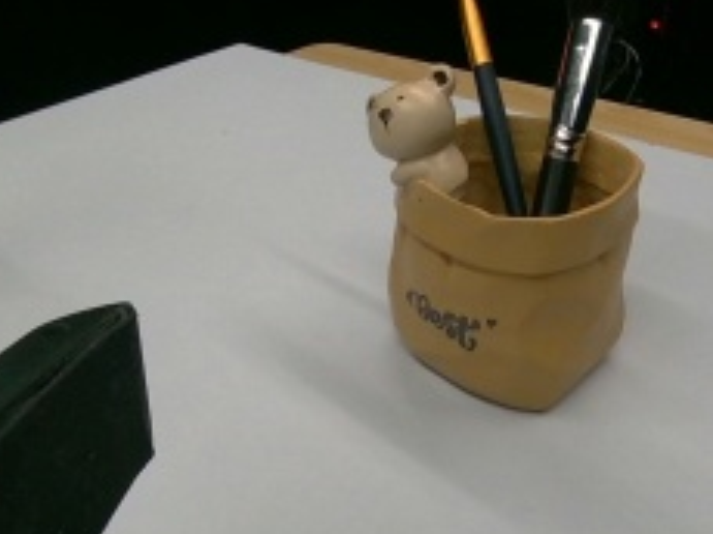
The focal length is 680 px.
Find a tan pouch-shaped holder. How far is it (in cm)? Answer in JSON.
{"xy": [506, 284], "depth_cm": 19.9}
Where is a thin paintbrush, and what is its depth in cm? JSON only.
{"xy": [472, 29], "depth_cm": 23.8}
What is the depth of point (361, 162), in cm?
40.4
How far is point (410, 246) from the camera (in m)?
0.222
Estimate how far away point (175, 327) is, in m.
0.283
